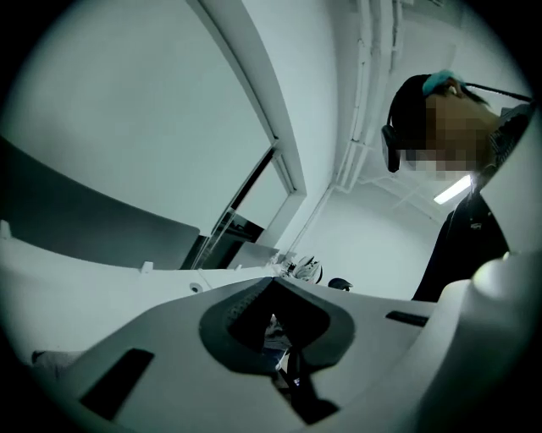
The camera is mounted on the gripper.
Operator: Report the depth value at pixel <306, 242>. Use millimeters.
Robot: 2325 mm
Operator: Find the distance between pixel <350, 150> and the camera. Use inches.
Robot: 59.3 in
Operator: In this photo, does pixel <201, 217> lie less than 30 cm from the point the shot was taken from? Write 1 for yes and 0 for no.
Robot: 0
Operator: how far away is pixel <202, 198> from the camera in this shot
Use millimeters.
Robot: 637 mm
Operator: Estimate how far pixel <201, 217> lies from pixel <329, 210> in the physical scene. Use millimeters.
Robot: 2253 mm
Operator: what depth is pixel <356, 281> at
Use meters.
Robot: 1.879 m
